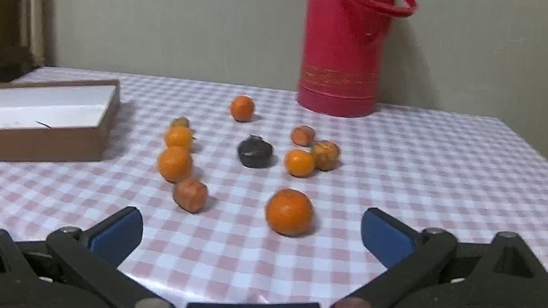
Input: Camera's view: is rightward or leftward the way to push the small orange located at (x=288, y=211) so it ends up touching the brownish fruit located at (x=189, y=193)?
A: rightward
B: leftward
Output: B: leftward
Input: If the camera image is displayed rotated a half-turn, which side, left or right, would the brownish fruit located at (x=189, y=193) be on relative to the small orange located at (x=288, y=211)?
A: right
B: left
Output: A: right
